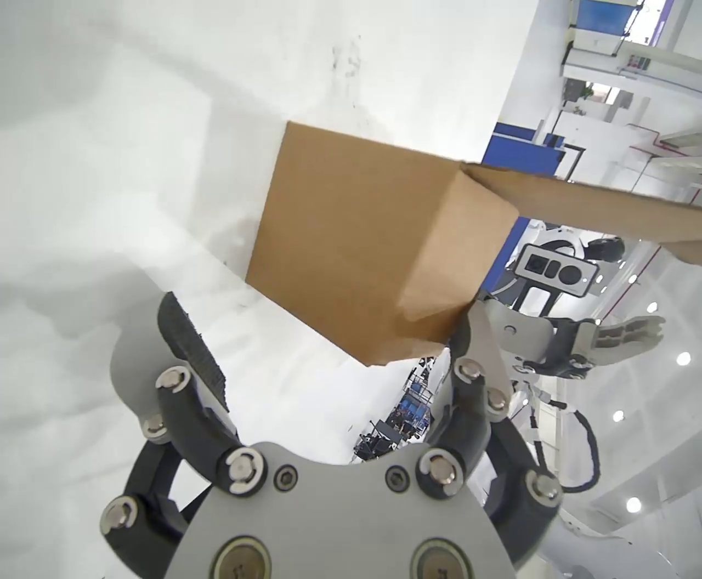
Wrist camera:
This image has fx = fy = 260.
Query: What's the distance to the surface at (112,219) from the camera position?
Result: Maybe 0.077 m.
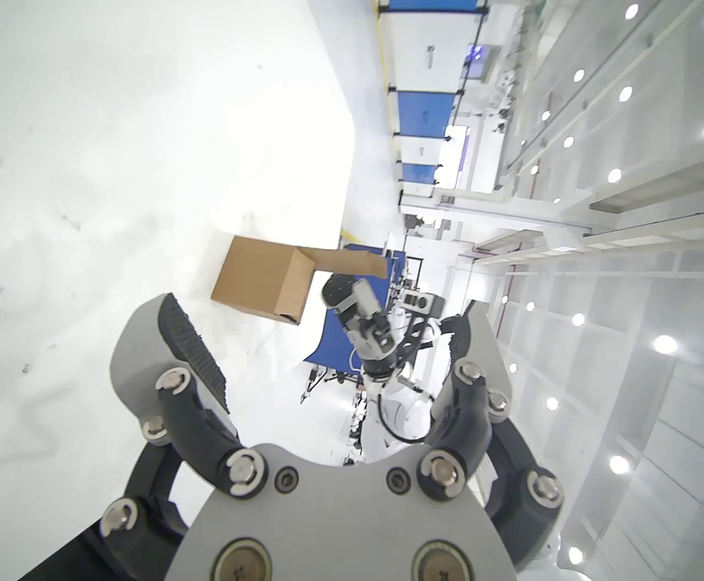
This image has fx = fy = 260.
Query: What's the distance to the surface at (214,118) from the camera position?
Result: Maybe 0.239 m.
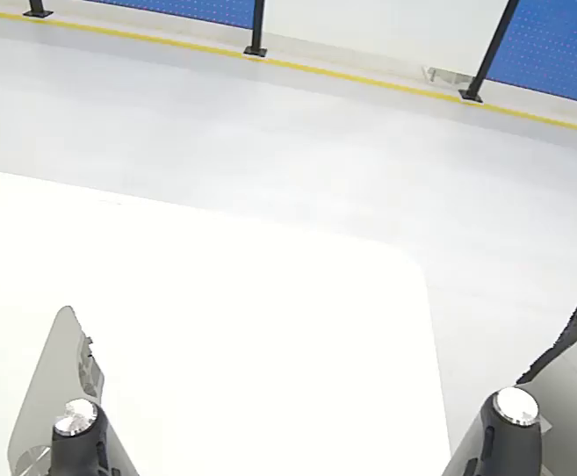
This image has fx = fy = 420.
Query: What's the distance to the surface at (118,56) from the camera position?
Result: Maybe 2.475 m.
